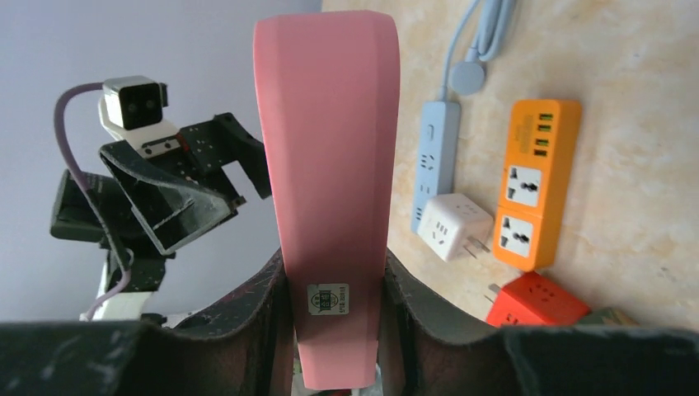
1. Reading the objects left to right like words in a sentence, does the blue power strip at x=440, y=120 come after or before the pink power strip at x=326, y=53?
after
2. If the picture were rotated 270 degrees clockwise, would the blue power strip at x=440, y=120 appear below or above the pink power strip at x=326, y=53?
above
3. If the image were rotated by two quarter turns, would the adapter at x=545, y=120 sit on the left or right?
left
